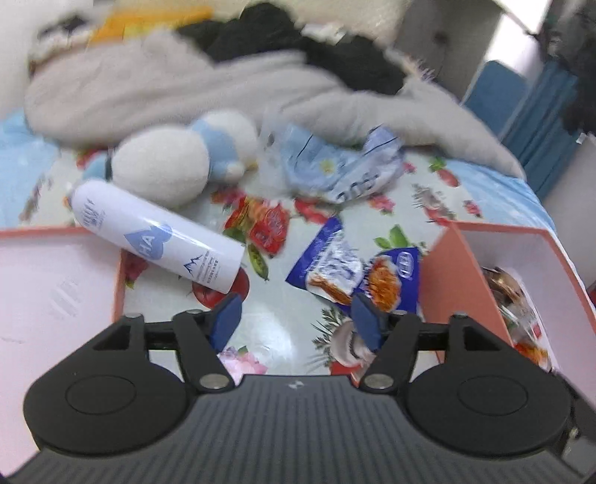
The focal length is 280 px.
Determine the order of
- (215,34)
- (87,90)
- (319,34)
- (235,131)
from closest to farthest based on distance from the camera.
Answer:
(235,131)
(87,90)
(215,34)
(319,34)

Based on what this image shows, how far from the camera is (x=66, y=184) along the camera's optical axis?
336 millimetres

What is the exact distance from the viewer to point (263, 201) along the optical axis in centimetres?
37.8

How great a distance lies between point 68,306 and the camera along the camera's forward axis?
0.230 meters

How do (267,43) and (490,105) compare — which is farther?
(490,105)

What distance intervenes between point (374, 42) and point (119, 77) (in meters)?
1.244

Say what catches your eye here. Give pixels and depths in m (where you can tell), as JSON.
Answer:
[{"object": "red packet", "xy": [268, 223], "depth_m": 0.350}, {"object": "flat pink lid", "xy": [56, 298]}, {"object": "white spray bottle", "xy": [156, 238], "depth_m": 0.246}, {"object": "pink box", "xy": [458, 282], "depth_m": 0.281}, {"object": "crumpled plastic bag", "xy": [335, 167], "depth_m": 0.450}]

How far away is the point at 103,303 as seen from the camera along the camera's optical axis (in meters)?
0.249

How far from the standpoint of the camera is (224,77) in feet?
1.561

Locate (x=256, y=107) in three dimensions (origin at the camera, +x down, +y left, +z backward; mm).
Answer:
(-209, 70, -421)

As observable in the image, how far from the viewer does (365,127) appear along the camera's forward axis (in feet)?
1.768

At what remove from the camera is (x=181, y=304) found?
0.280 m

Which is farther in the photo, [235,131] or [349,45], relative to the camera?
[349,45]

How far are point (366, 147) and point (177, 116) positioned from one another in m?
0.306

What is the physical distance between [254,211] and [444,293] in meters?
0.262

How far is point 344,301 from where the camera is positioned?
0.319 m

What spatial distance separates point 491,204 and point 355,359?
0.548m

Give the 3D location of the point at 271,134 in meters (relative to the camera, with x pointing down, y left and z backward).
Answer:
(-0.156, 0.043, -0.420)
